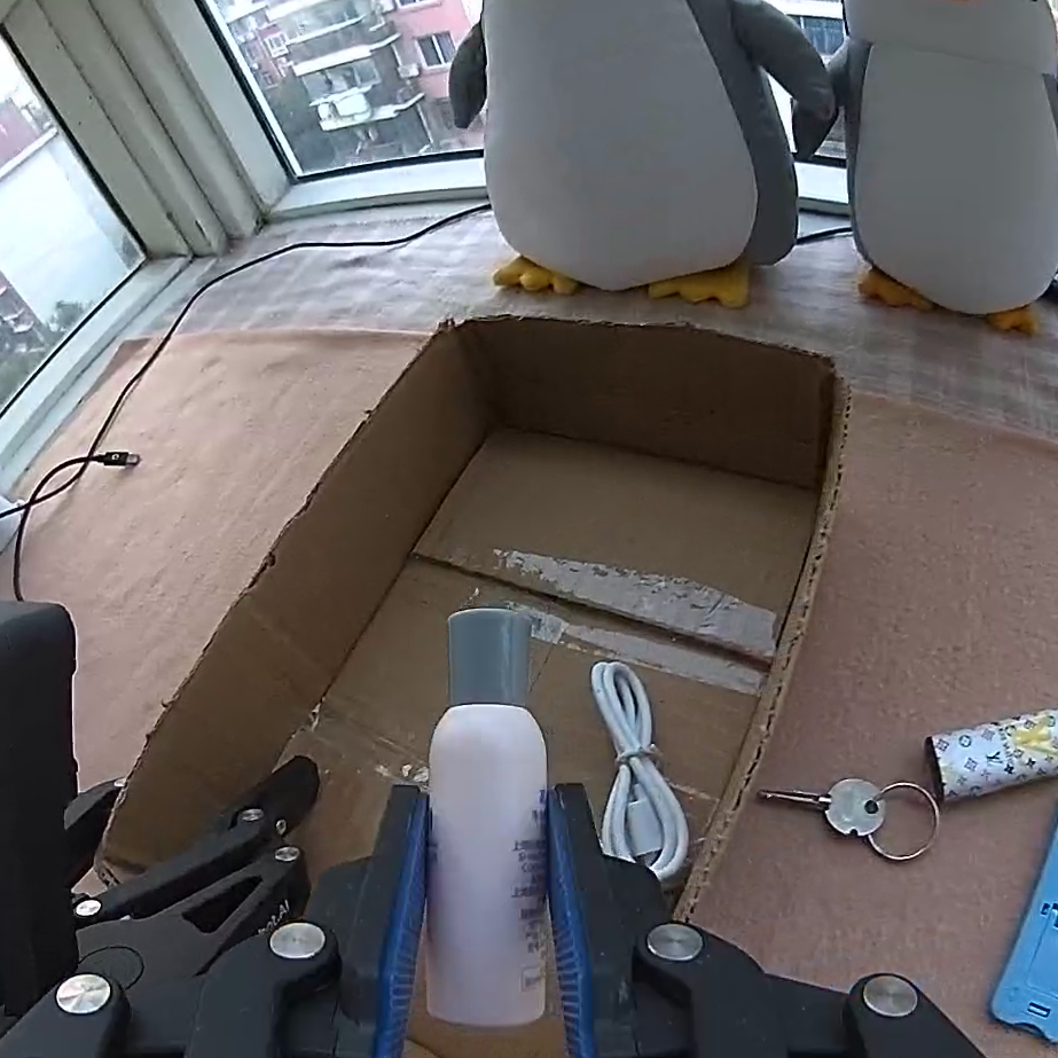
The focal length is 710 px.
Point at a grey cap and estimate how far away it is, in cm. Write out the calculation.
Position in the image: (490, 658)
Edges: (448, 656), (527, 656)
Size in the image = 527 - 448 = 79 px
True size ≈ 1.5 cm
Distance = focal length · true size / size in the image = 710 · 1.5 / 79 = 13.5 cm
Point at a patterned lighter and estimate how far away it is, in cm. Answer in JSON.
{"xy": [1027, 745], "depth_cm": 18.0}
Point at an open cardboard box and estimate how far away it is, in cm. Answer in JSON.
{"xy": [655, 401], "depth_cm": 26.9}
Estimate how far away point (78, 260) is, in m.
0.512
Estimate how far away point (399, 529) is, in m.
0.293
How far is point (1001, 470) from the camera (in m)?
0.241
